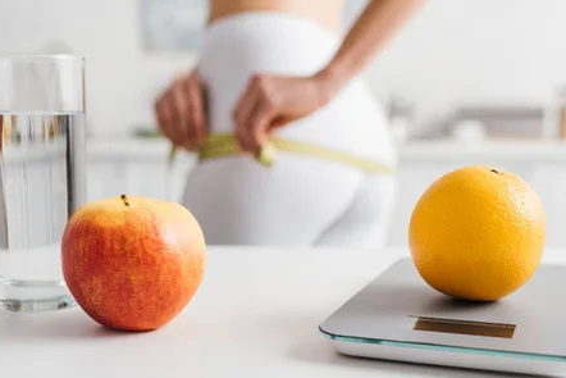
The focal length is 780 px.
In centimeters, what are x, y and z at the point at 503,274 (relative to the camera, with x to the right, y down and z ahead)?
(14, 5, 50)

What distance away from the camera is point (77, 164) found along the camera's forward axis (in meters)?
0.57

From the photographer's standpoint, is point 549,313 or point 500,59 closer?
point 549,313

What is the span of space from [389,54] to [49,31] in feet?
4.92

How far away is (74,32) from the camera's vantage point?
11.4 ft

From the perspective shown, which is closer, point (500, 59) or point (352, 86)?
point (352, 86)

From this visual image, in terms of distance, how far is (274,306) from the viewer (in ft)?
1.92

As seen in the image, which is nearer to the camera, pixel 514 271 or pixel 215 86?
pixel 514 271

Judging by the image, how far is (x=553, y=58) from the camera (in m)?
3.37

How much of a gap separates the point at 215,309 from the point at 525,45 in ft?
10.1

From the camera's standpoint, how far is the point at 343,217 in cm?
118

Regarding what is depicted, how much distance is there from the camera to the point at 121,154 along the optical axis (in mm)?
2889

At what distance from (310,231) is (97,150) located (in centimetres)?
188

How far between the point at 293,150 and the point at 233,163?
0.09 m

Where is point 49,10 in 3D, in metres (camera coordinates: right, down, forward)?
(-1.03, -0.78, 3.49)

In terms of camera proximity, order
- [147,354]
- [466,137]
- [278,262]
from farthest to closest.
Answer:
[466,137]
[278,262]
[147,354]

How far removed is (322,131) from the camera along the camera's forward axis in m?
1.11

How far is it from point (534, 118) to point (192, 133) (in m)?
2.23

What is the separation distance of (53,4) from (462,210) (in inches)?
129

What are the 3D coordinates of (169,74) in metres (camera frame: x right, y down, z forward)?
(-0.50, -0.50, 3.50)

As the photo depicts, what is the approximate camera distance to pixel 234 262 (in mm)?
783

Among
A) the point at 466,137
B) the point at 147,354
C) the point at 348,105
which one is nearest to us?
the point at 147,354

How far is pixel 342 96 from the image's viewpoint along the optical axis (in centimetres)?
113
